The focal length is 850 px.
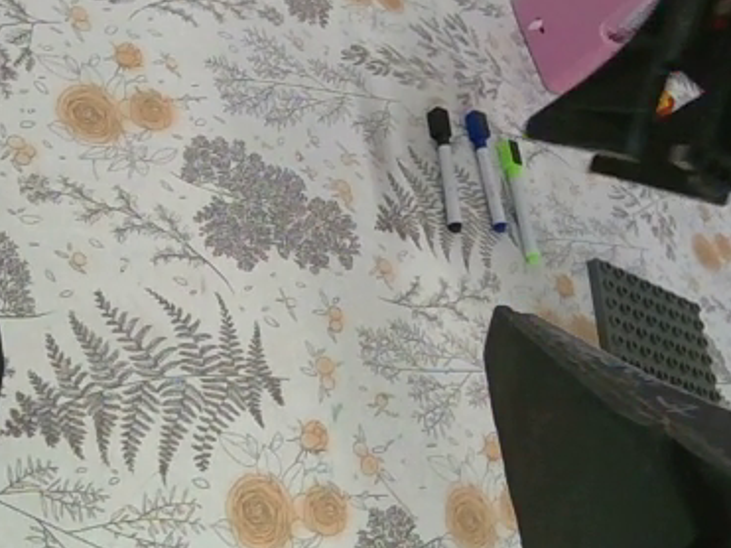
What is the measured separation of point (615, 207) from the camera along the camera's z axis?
2.540 ft

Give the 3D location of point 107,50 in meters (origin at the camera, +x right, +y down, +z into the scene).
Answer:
(-0.155, -0.135, 0.489)

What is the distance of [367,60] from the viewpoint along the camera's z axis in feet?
2.11

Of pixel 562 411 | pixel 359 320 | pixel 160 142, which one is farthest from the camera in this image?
pixel 359 320

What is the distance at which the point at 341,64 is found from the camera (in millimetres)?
622

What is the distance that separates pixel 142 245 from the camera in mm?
451

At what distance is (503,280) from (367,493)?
21.6cm

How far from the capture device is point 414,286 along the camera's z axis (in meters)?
0.57

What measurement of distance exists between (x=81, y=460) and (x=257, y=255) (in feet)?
0.54

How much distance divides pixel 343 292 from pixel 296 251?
0.04m

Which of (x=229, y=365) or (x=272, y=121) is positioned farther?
(x=272, y=121)

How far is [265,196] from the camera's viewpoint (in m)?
0.52

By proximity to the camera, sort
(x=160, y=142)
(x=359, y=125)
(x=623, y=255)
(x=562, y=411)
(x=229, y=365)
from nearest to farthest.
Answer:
1. (x=562, y=411)
2. (x=229, y=365)
3. (x=160, y=142)
4. (x=359, y=125)
5. (x=623, y=255)

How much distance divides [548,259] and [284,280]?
0.26 m

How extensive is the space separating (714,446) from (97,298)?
37.4cm

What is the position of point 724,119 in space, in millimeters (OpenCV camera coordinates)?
(185, -82, 463)

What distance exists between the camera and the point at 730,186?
0.50m

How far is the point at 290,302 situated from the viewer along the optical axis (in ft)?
1.64

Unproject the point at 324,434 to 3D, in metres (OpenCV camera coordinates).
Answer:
(-0.024, 0.089, 0.479)

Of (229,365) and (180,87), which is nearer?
(229,365)

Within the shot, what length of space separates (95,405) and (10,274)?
0.249ft

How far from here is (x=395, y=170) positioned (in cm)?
61.1

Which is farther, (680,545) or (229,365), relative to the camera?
(229,365)
